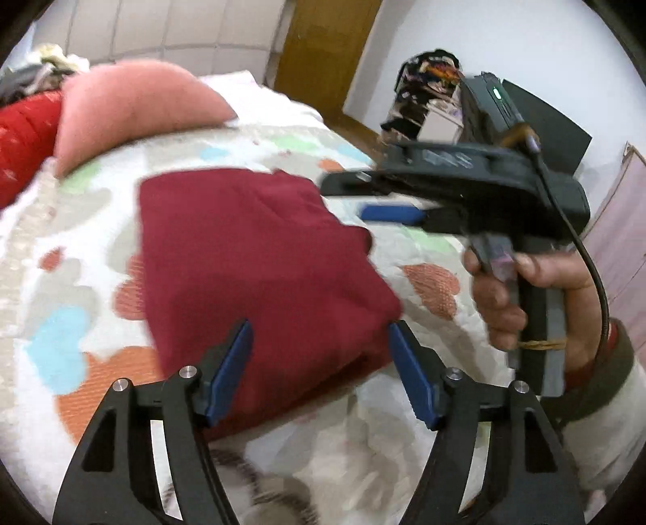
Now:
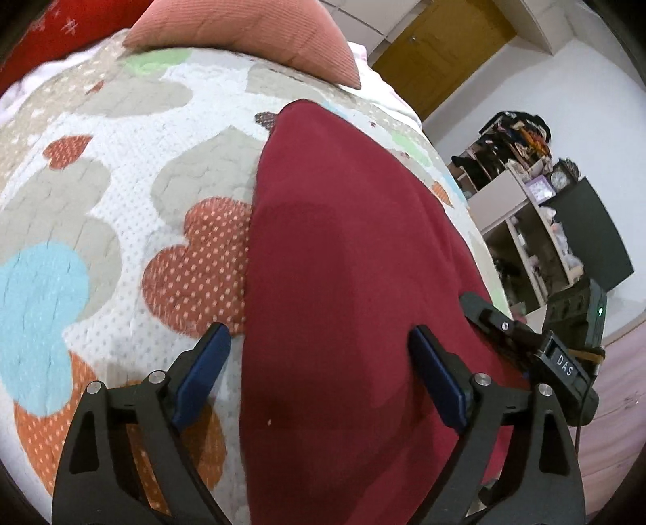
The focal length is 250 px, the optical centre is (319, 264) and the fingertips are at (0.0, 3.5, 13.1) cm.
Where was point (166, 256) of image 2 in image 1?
[123, 288]
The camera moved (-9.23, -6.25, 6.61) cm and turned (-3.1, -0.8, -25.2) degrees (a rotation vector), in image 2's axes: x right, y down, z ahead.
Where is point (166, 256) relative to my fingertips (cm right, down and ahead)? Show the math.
Match in image 1: (123, 288)
Lens distortion: too large to triangulate
Depth by eye ≈ 11.3 cm
Right of the camera ≈ -8.0 cm
Down from the camera ≈ -0.4 cm
From the fingertips = (right, down, depth) - fingertips = (-8.0, -0.4, 11.3) - (0.0, 3.5, 13.1) = (-8.0, -3.9, -1.8) cm
Between the fingers? no
